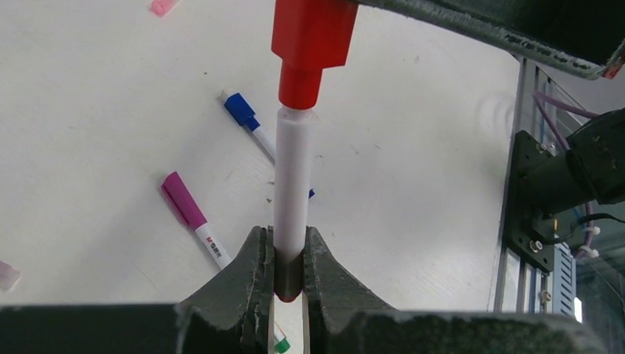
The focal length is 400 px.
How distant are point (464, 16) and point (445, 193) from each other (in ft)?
1.151

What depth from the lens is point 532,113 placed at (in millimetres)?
602

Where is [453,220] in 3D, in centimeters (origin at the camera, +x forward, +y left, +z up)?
(40.2, -14.1, -4.4)

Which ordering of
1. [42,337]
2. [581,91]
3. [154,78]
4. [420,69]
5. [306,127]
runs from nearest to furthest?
1. [42,337]
2. [306,127]
3. [154,78]
4. [420,69]
5. [581,91]

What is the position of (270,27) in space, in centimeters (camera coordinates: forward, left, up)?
(40.1, 4.3, 15.0)

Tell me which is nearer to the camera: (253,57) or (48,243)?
(48,243)

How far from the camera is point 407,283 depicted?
1.099 feet

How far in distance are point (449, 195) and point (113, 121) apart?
321mm

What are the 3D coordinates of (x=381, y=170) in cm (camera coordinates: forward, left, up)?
(38.1, -6.6, 0.6)

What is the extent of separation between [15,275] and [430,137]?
38.8 centimetres

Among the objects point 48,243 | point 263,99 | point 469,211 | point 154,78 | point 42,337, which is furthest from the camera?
point 469,211

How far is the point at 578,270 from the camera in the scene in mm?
481

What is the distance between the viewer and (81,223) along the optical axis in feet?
0.752

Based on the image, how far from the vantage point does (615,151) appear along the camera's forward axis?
397mm

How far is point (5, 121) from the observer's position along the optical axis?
0.233 metres

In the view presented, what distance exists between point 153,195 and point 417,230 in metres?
0.234

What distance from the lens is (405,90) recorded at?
1.510 ft

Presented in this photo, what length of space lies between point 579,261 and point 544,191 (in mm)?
109

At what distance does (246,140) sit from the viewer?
1.041 feet

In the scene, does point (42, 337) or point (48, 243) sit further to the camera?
point (48, 243)

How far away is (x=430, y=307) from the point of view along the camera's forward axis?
1.105 ft

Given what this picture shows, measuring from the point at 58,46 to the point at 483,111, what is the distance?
0.476m

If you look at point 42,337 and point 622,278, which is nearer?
point 42,337
